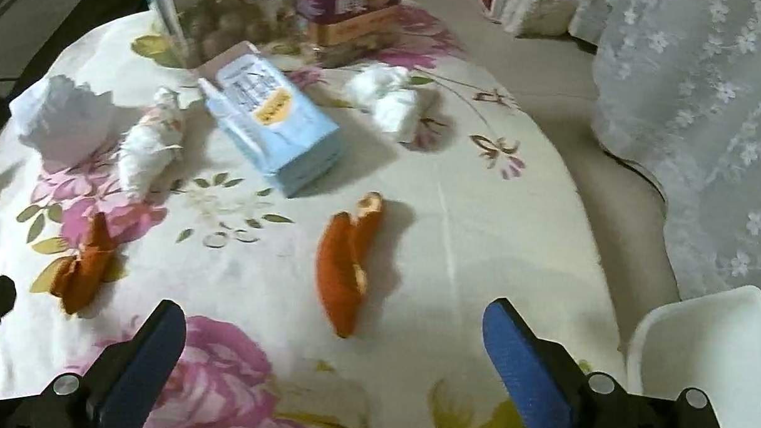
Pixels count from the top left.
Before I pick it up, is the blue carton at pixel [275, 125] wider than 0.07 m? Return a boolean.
False
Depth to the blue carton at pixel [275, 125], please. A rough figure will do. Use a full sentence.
Looking through the camera, the blue carton at pixel [275, 125] is about 10 in away.
